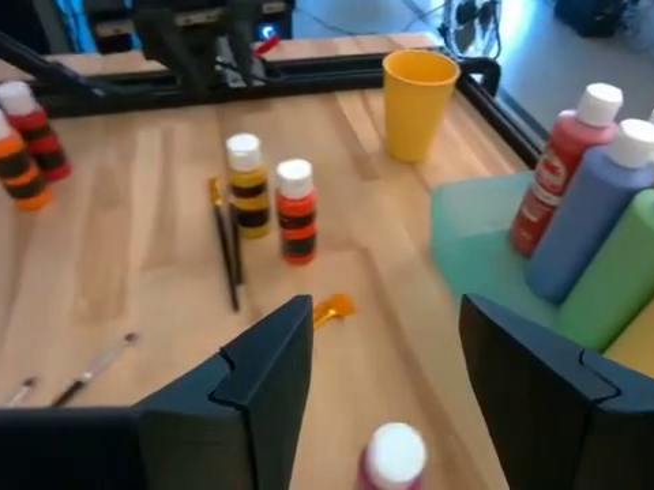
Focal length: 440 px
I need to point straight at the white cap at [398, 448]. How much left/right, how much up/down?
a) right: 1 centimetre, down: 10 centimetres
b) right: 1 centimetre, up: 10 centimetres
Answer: a)
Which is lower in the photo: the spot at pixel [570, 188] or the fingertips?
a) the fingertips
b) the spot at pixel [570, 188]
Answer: a)
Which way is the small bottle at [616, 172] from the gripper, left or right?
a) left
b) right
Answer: b)
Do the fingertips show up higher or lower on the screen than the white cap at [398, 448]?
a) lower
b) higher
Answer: b)
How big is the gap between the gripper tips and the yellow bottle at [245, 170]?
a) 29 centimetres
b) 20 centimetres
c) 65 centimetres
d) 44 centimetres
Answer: a)
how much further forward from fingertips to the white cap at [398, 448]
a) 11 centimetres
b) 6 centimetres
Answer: b)
